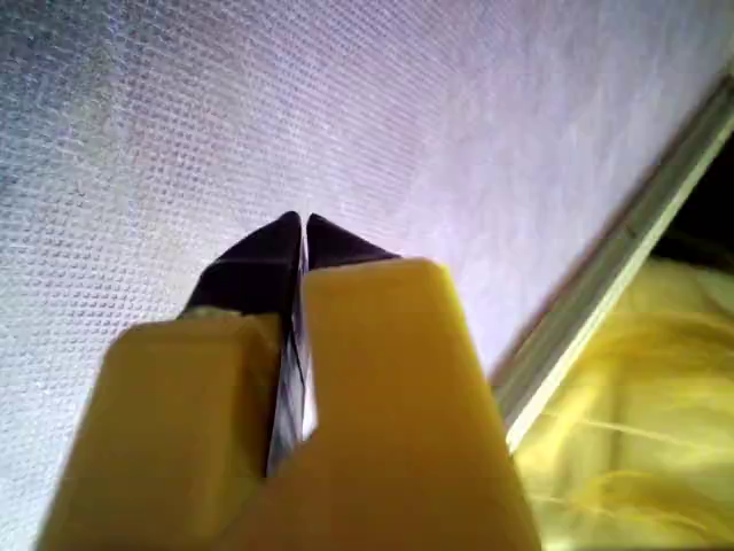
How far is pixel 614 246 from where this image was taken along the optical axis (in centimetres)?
35.8

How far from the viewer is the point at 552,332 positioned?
13.25 inches

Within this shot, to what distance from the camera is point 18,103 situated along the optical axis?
9.5 cm

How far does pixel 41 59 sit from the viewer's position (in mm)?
94

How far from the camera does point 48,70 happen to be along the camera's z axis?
9.5 centimetres

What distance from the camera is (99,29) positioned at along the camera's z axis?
0.10 metres

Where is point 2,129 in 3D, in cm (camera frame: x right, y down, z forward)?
(-6.1, -2.8, 9.5)

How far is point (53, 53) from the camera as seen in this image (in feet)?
0.31

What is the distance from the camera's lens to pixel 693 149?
0.39 metres

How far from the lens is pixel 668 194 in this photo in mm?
374

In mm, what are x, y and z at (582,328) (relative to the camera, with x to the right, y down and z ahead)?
(121, 17, 341)
